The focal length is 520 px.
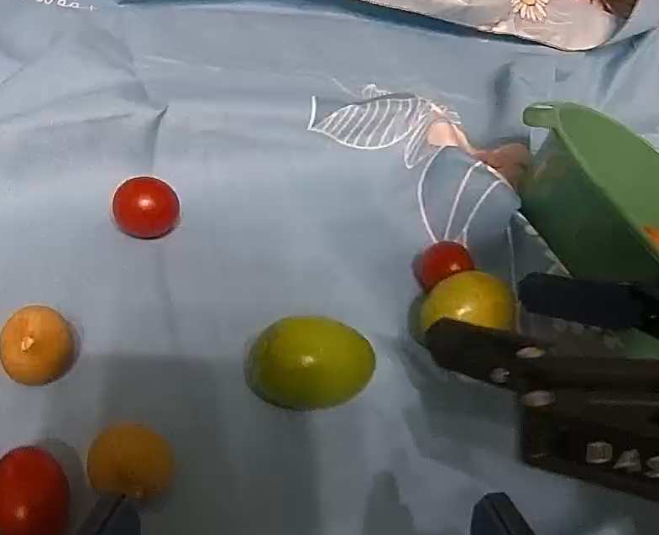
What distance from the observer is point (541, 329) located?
229 mm

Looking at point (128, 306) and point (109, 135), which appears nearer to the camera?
point (128, 306)

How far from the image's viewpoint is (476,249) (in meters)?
0.27

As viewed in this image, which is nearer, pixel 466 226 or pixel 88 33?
pixel 466 226

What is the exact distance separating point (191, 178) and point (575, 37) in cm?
60.0

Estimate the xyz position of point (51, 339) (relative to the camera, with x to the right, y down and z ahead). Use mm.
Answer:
(-90, 20, 148)

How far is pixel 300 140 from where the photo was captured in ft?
0.91

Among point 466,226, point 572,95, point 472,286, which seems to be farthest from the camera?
point 572,95

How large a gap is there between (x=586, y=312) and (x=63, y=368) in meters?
0.20

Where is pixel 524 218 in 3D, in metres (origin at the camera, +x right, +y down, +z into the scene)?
(0.105, -0.029, 0.266)

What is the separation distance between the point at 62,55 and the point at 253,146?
0.13 metres

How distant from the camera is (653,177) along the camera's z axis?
13.80 inches

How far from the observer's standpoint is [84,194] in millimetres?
219

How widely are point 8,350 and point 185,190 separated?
0.406ft

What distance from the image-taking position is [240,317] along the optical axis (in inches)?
7.96

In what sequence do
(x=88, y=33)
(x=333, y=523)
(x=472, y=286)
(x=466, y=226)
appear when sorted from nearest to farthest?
(x=333, y=523), (x=472, y=286), (x=466, y=226), (x=88, y=33)

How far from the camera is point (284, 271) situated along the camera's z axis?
0.747 feet

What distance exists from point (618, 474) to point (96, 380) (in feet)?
0.54

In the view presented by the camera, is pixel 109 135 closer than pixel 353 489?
No

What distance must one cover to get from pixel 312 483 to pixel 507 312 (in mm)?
111

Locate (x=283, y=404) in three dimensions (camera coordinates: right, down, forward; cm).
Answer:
(-1.6, 4.6, 17.0)

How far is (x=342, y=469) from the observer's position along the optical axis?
0.553 feet

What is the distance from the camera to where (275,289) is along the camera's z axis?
21.8 centimetres
